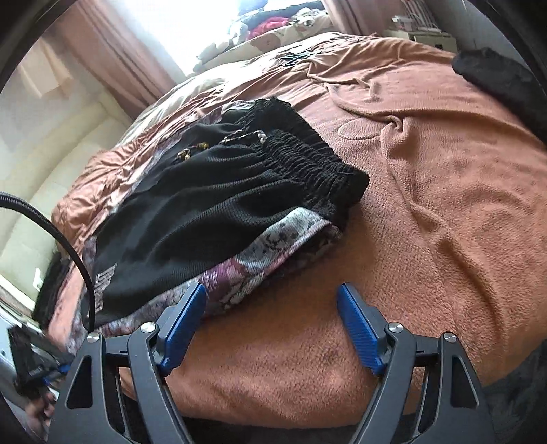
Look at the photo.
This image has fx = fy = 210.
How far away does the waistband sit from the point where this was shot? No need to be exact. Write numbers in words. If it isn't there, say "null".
Sixteen centimetres.

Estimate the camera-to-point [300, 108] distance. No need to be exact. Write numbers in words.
Twenty-seven centimetres.

